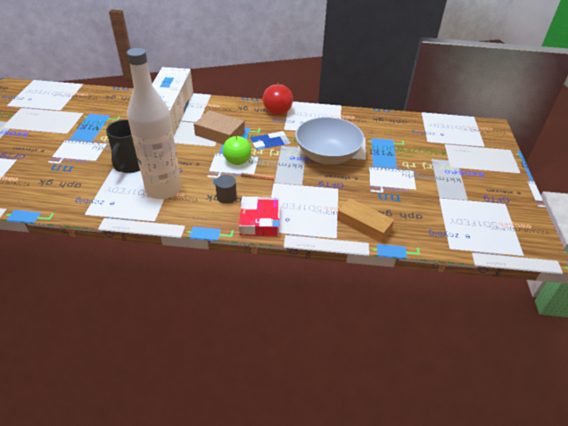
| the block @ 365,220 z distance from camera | 895mm |
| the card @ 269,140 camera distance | 1128mm |
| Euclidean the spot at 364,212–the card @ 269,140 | 339mm |
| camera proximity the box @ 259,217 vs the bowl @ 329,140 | the box |
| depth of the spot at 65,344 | 1765mm |
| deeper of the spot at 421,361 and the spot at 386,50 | the spot at 386,50 |
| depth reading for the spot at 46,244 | 2121mm |
